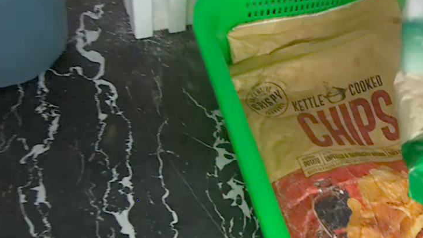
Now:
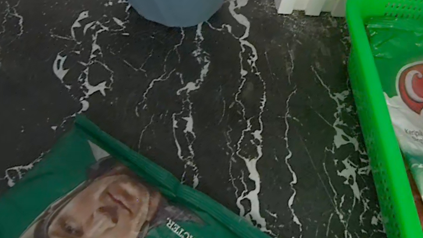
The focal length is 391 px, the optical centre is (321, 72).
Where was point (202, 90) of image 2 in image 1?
[53, 150]
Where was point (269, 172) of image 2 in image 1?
[145, 219]
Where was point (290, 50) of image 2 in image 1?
[155, 77]
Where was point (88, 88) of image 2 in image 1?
out of view
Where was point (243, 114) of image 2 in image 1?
[107, 164]
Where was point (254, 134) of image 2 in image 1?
[122, 182]
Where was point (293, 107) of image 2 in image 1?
[166, 140]
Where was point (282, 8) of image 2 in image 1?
[139, 33]
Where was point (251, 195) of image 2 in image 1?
out of view
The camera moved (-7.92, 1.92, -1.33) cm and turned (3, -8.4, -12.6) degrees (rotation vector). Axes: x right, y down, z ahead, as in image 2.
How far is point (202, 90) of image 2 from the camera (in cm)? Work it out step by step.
Match in image 1: (53, 150)
Lens distortion: small, but non-square pixels can throw off triangulation
Estimated depth ≈ 39.6 cm
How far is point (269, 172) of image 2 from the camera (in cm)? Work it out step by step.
Match in image 1: (145, 219)
Lens distortion: small, but non-square pixels can throw off triangulation
Estimated depth ≈ 37.1 cm
